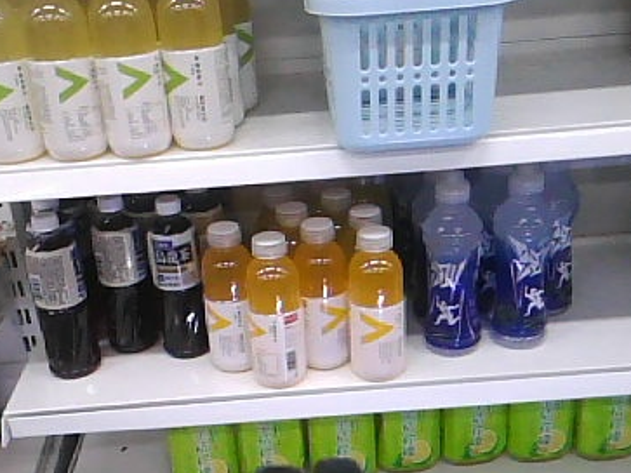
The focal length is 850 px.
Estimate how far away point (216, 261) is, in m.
1.00
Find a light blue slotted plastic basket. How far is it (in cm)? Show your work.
Pixel: (411, 21)
Endpoints: (322, 38), (499, 38)
Apparent size = 499 - 322 = 177 px
Physical size ≈ 16.4 cm
Depth = focal length × physical size / apparent size = 850 × 16.4 / 177 = 78.8 cm
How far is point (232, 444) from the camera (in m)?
1.23
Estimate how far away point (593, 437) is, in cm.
124.8
